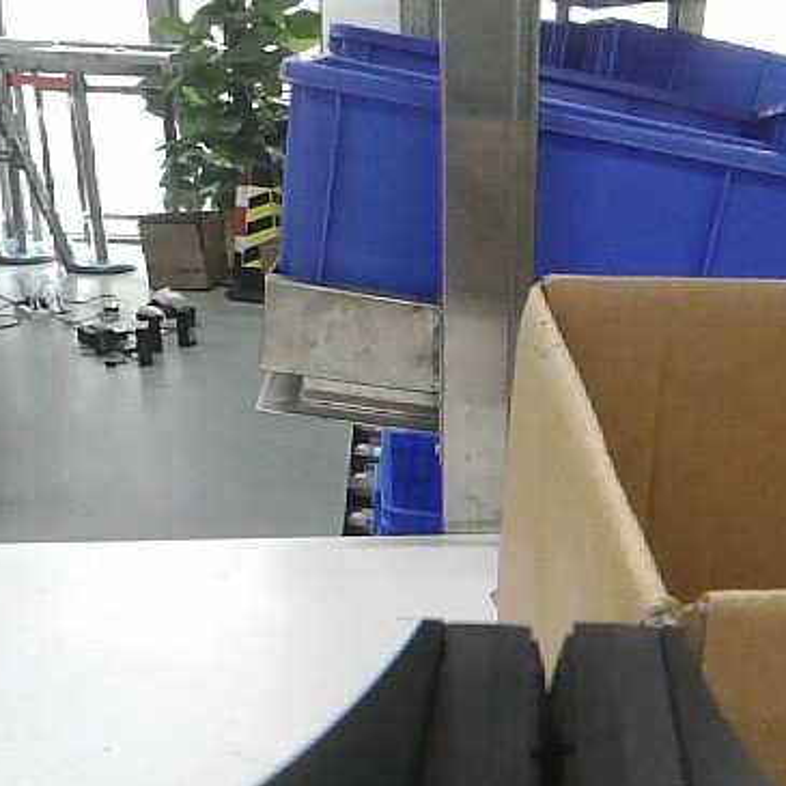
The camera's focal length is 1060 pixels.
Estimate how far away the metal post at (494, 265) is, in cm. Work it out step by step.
Actual size ≈ 5.8 cm
Edges: (447, 265), (533, 266)
Apparent size = √((533 - 447)² + (266 - 265)²) = 86 px
Depth = focal length · actual size / apparent size = 1060 · 5.8 / 86 = 71.5 cm
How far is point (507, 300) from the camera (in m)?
0.723
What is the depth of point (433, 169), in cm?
75.7
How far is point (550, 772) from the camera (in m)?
0.086
